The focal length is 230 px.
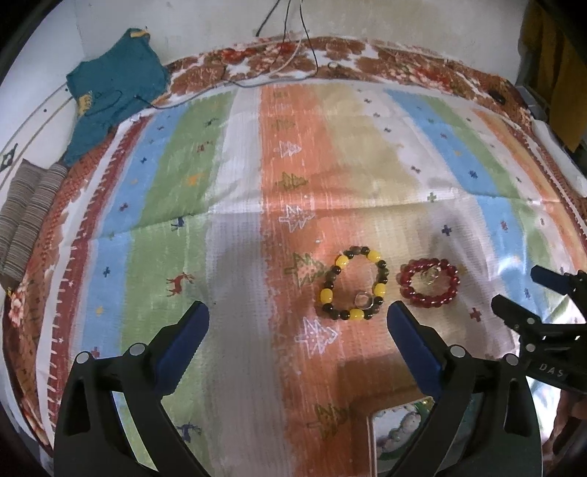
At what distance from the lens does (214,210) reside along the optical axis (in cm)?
26.8

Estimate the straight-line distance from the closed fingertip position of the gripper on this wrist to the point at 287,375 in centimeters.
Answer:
9.5

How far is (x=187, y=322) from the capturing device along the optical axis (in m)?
0.086

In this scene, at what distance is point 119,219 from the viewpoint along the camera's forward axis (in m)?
0.272

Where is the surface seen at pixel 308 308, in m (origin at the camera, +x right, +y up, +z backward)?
(0.010, -0.064, -0.210)

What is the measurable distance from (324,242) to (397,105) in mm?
417

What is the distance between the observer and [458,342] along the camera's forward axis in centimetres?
18.4

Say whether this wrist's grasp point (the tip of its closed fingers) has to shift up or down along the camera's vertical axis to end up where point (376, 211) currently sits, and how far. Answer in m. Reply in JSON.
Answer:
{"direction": "up", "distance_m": 0.073}

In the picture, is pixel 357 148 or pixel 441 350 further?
pixel 357 148

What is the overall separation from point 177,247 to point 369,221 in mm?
233

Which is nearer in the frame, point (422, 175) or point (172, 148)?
point (422, 175)

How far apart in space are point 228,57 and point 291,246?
766mm

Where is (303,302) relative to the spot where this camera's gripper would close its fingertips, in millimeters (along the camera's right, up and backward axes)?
(6, -23, -82)

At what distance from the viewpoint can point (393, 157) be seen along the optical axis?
31.9 centimetres

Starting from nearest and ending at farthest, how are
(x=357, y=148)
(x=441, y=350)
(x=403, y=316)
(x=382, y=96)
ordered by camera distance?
(x=441, y=350) → (x=403, y=316) → (x=357, y=148) → (x=382, y=96)

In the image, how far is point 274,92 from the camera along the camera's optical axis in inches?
17.14

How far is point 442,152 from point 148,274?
0.508 m

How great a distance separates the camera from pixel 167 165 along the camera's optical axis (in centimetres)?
32.4

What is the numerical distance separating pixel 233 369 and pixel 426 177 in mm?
357

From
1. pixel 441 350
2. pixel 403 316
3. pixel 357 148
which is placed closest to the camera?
pixel 441 350

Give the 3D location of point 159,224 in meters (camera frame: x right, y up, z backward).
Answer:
(-0.185, 0.023, -0.260)

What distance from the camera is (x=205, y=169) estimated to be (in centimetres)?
31.2

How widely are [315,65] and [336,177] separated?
1.659ft

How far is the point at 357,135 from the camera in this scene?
34.9 cm

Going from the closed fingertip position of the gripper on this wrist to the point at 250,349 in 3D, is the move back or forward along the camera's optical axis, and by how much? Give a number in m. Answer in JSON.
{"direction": "forward", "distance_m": 0.057}

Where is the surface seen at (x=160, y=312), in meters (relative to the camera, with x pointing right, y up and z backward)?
(-0.151, -0.077, -0.205)

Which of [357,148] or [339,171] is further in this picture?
[357,148]
